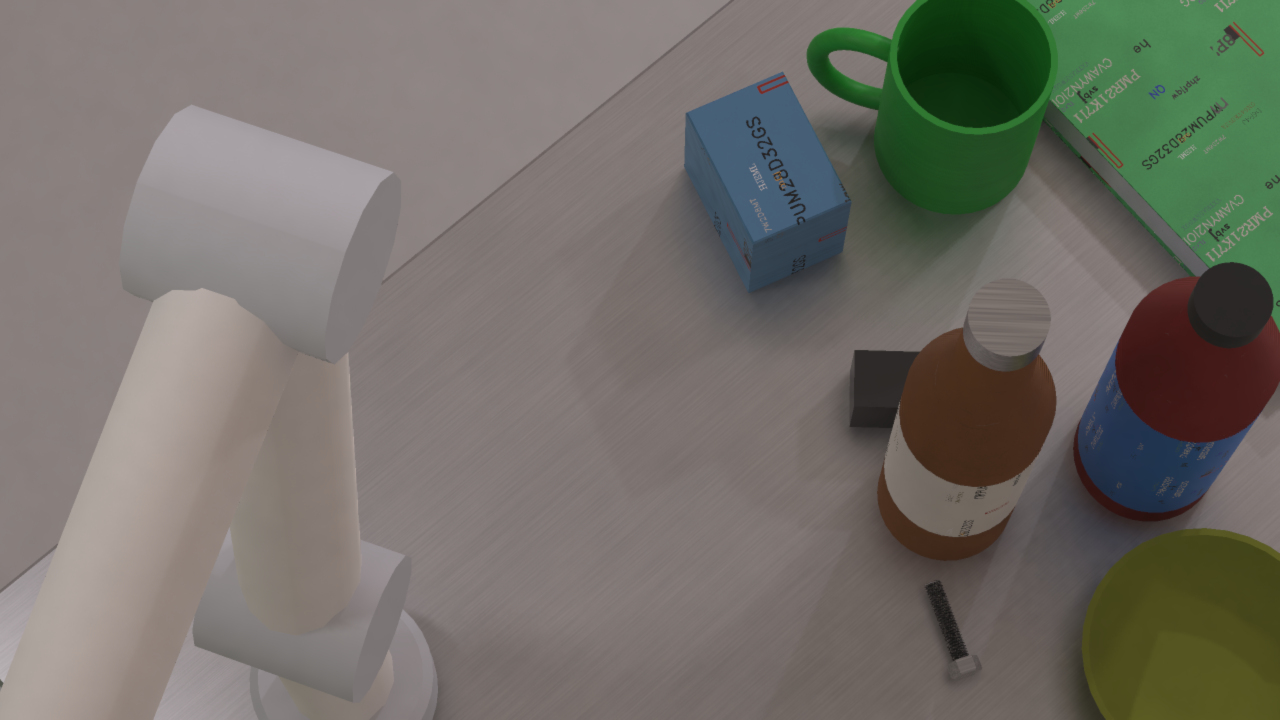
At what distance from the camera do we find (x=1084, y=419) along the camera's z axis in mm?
1186

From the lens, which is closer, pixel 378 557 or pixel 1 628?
pixel 378 557

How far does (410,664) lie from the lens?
1.150 metres

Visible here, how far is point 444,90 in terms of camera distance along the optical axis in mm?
2232

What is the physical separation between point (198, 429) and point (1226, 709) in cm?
55.8

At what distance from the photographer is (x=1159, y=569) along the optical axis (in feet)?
3.885

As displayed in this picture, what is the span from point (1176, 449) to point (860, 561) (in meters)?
0.161

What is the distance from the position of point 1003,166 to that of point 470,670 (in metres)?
0.322

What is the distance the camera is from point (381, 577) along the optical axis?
39.54 inches

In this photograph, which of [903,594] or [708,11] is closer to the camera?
[903,594]

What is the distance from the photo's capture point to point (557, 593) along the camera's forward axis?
1196 millimetres

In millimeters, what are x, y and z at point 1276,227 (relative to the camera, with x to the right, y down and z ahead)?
(285, -59, 1225)

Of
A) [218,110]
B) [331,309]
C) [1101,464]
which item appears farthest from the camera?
[218,110]

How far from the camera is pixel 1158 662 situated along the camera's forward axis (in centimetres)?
118.1

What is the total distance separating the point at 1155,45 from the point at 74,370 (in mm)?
1140

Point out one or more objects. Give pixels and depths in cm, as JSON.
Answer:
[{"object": "bolt", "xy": [951, 634], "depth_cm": 117.9}, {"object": "box", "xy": [766, 182], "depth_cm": 119.2}]

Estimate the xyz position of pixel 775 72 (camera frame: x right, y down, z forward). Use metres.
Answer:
(0.063, -0.134, 1.277)

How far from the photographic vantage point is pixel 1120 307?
1238 millimetres
